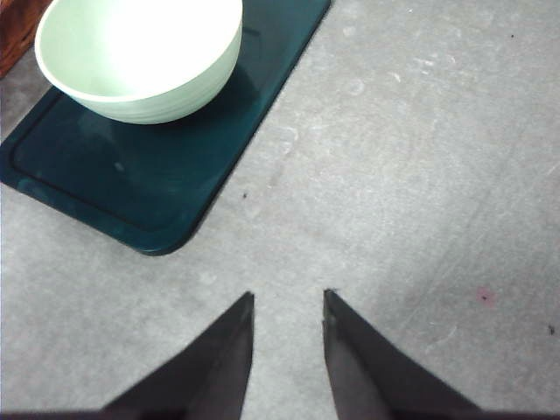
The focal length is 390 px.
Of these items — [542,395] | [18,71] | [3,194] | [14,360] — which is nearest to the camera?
[542,395]

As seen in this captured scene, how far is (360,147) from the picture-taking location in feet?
0.896

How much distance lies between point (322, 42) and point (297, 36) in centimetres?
2.0

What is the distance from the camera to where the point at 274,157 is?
0.275m

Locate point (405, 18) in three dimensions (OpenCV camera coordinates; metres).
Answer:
(0.094, -0.151, 0.317)

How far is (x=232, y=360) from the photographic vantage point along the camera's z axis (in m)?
0.090

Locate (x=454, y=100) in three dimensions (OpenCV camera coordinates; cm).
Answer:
(11.9, -7.7, 28.3)

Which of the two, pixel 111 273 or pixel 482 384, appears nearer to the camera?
pixel 482 384

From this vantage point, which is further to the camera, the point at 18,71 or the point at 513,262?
the point at 18,71

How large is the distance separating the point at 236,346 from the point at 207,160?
19.6cm

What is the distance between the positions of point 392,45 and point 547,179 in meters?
0.147

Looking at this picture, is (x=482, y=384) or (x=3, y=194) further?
(x=3, y=194)

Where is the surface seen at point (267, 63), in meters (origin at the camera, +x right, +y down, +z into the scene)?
(-0.016, -0.112, 0.305)

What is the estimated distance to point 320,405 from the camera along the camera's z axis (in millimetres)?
212

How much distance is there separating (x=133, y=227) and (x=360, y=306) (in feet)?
0.493

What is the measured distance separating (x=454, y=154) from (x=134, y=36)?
247mm

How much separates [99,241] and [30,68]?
0.581 feet

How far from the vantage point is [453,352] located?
0.713 ft

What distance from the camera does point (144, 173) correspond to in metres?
0.273

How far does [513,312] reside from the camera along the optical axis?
0.223 m

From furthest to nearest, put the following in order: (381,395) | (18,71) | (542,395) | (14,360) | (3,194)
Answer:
(18,71) > (3,194) > (14,360) > (542,395) > (381,395)

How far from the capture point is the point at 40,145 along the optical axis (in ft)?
0.946

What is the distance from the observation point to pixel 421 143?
0.889ft
